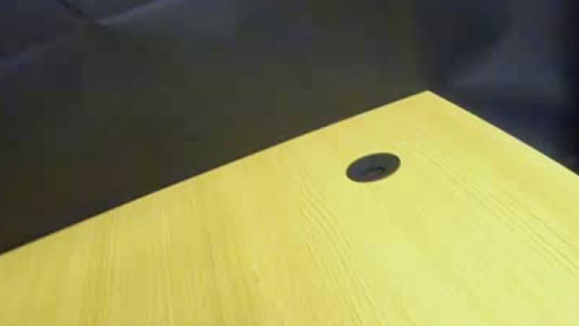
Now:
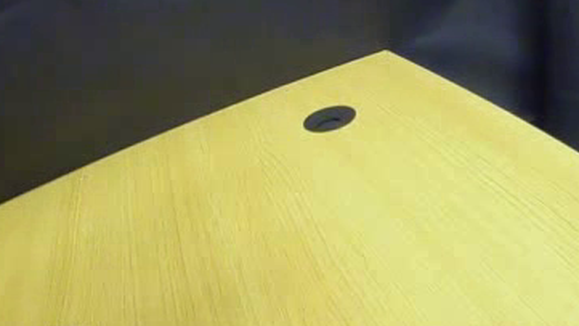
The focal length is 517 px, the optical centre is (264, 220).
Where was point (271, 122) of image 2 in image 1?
[312, 169]
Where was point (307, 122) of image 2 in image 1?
[349, 171]
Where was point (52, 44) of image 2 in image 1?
[85, 80]
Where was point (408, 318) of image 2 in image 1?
out of view
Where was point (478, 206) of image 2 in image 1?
[528, 270]
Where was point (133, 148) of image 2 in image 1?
[169, 188]
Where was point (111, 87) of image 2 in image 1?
[146, 126]
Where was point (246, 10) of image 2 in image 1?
[286, 49]
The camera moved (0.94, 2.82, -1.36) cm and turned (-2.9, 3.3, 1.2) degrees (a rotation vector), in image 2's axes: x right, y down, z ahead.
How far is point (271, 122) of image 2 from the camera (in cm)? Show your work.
Match in image 1: (312, 169)
Lens distortion: too large to triangulate
Depth ≈ 52.4 cm
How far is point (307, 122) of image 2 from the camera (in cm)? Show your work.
Match in image 1: (349, 171)
Lens distortion: too large to triangulate
Depth ≈ 49.8 cm
